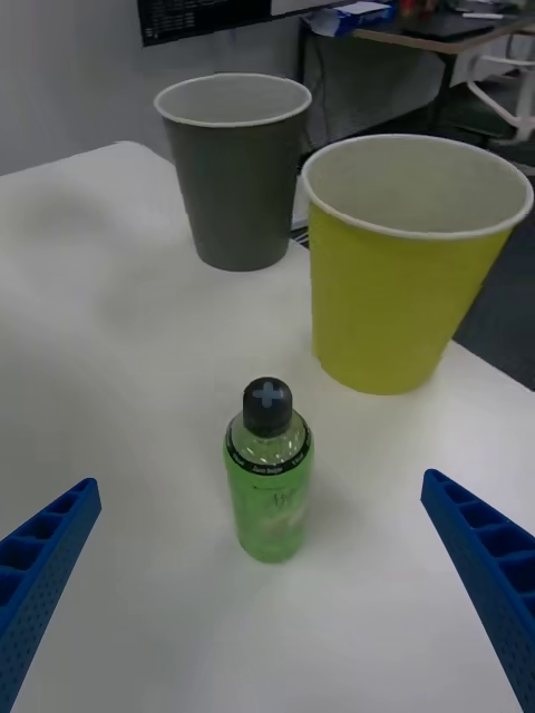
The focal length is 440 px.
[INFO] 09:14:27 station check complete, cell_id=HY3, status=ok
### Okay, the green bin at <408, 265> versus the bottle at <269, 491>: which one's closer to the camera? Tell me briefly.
The bottle, I think.

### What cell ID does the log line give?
HY3

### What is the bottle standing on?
The bottle is standing on a white table.

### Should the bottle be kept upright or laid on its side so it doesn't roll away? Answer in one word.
Upright

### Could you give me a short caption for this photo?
Robot gripper approaching a bottle near two cups

